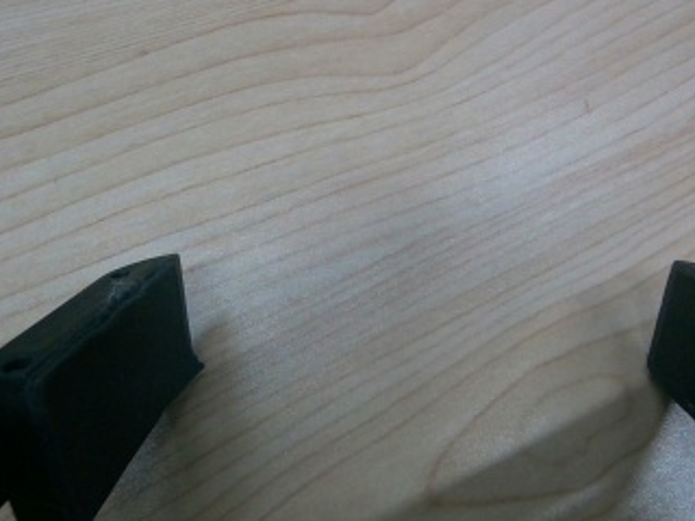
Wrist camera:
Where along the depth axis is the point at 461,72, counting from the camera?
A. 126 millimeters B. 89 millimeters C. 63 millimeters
A.
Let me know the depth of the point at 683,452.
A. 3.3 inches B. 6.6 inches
A.
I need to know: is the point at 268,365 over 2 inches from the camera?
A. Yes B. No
A.
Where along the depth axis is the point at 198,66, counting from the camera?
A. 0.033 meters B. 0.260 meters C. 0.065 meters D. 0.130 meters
D.
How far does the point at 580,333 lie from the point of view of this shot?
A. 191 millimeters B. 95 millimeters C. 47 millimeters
B.
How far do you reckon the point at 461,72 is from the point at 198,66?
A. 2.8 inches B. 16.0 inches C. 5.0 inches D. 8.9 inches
A.
